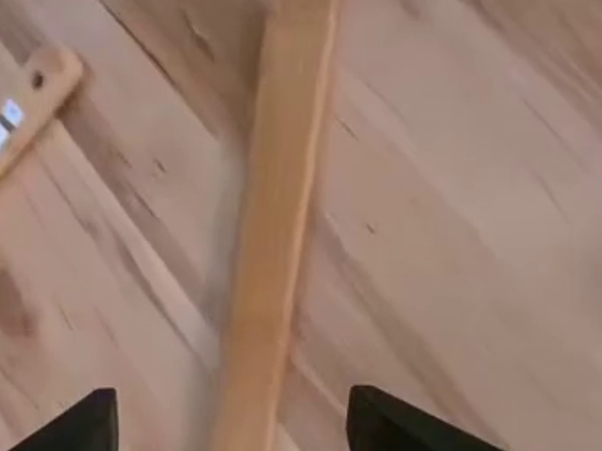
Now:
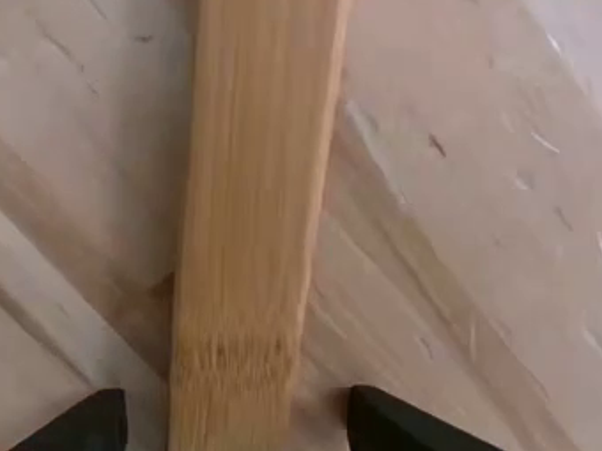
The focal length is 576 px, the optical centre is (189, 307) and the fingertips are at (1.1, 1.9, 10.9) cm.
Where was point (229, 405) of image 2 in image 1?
[250, 355]
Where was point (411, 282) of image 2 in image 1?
[360, 301]
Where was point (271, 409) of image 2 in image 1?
[270, 352]
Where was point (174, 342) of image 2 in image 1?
[229, 319]
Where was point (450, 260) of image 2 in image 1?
[381, 289]
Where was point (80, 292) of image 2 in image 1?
[189, 298]
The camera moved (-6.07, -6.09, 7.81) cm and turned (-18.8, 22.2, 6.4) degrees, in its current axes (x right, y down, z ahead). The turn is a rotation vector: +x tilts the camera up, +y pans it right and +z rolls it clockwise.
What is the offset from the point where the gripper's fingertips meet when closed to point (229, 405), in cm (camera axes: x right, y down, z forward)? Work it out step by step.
Match in image 1: (250, 355)
Lens distortion: small
With the camera's turn undone = (250, 355) rotated by (18.8, -22.2, -6.4) degrees = (13, 165)
Parallax in y = 165 - 405 = -240 px
Pixels from centre = 165 - 307 = -142 px
Depth = (focal length * move down - pixels from centre * move ahead) / parallax = (576 * (-6.09) - (-142) * 7.81) / (-240) = (-3507.84 - (-1109.02)) / (-240) = -2398.82 / (-240) = 10.0 cm
Right of the camera = (x - centre x) * depth / focal length = (229 - 189) * 10.0 / 576 = 0.7 cm
Down from the camera = (y - centre y) * depth / focal length = (405 - 307) * 10.0 / 576 = 1.7 cm
Offset = (right, down, depth) - fingertips = (0.7, 1.7, 10.0) - (1.1, 1.9, 10.9) = (-0.4, -0.2, -0.9) cm
Between the fingers? yes
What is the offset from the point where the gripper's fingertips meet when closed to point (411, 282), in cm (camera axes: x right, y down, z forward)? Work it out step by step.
Match in image 1: (360, 301)
Lens distortion: small
With the camera's turn undone = (360, 301) rotated by (18.8, -22.2, -6.4) degrees = (121, 99)
Parallax in x = 121 - 411 = -290 px
Pixels from centre = 121 - 189 = -68 px
Depth = (focal length * move right - pixels from centre * move ahead) / parallax = (576 * (-6.07) - (-68) * 7.81) / (-290) = (-3496.32 - (-531.08)) / (-290) = -2965.24 / (-290) = 10.2 cm
Right of the camera = (x - centre x) * depth / focal length = (411 - 189) * 10.2 / 576 = 3.9 cm
Down from the camera = (y - centre y) * depth / focal length = (282 - 307) * 10.2 / 576 = -0.4 cm
Offset = (right, down, depth) - fingertips = (3.9, -0.4, 10.2) - (1.1, 1.9, 10.9) = (2.8, -2.3, -0.7) cm
Between the fingers? no
